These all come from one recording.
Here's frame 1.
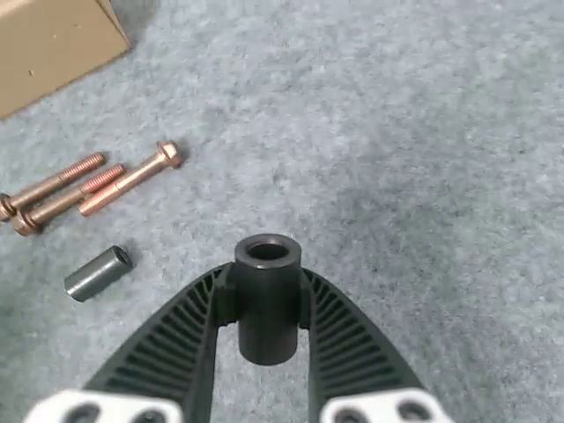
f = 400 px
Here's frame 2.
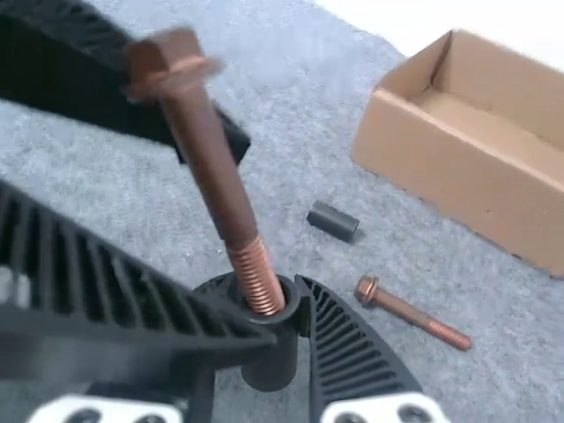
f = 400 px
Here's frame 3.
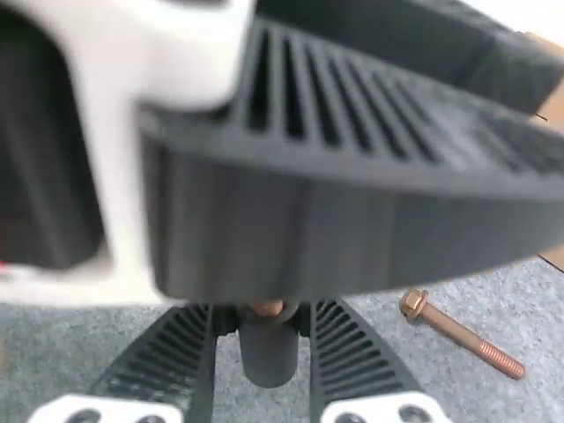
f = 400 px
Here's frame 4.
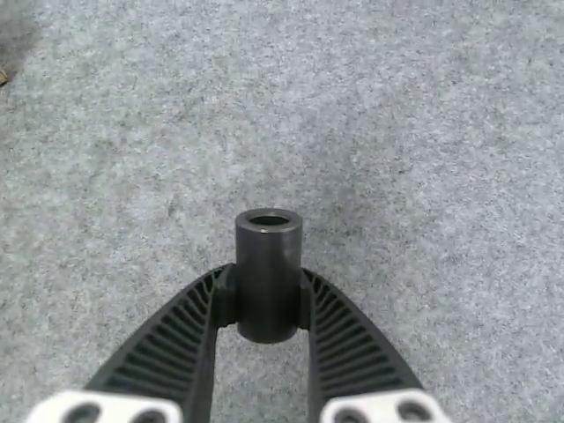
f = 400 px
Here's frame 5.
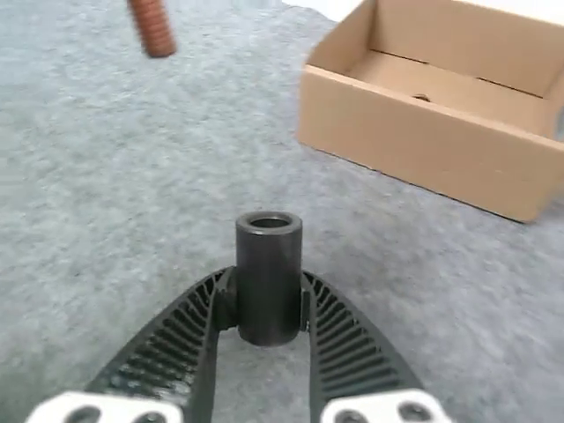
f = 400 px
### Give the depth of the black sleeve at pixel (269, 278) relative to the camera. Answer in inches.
4.7

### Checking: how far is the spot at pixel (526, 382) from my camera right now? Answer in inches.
8.5

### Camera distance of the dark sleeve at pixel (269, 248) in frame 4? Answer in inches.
4.7

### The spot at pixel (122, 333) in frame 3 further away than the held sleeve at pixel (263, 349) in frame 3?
yep

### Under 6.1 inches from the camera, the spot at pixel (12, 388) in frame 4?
nope

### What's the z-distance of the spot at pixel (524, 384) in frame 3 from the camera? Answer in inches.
8.9

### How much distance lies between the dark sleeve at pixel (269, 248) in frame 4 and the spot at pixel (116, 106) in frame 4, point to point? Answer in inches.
8.3

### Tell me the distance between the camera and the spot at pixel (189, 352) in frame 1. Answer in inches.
3.6

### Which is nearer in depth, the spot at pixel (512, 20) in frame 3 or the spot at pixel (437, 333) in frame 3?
spot at pixel (437, 333) in frame 3

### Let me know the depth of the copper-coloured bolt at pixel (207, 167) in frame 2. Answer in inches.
3.5

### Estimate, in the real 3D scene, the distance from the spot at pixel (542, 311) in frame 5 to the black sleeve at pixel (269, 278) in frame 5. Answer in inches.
8.2

